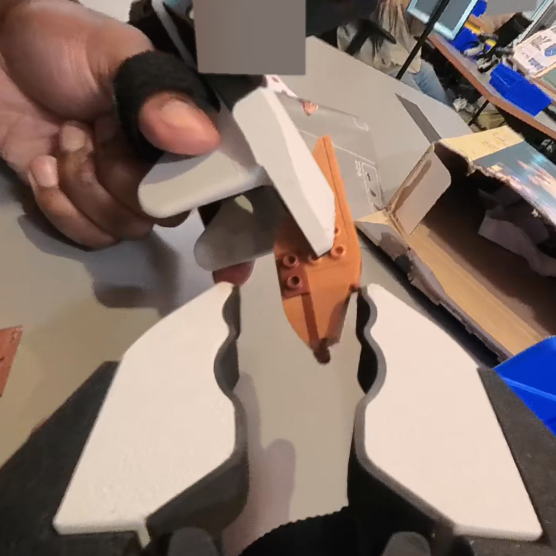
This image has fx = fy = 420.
How far is pixel 380,442 from me, looking through this camera? -> 7.2 centimeters
From the camera, how far is pixel 313,93? -> 53.8 centimeters
Which is the more distant of pixel 283,273 and pixel 409,193? -> pixel 409,193
Along the viewing direction, how far away is pixel 338,216? -> 14.3 centimeters
please estimate depth for pixel 171,57 -> 15.3 centimeters
Give me the range from the camera to pixel 413,377. -> 8.7 centimeters
Compute the norm of the vector from pixel 313,93 to pixel 409,193. -> 23.4 centimeters
